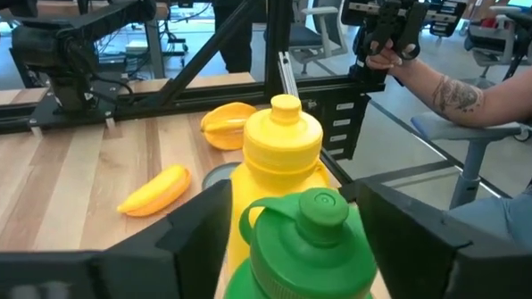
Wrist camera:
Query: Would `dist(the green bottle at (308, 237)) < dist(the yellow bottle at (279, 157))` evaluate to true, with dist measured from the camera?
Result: Yes.
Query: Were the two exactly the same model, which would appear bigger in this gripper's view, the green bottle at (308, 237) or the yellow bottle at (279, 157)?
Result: The green bottle.
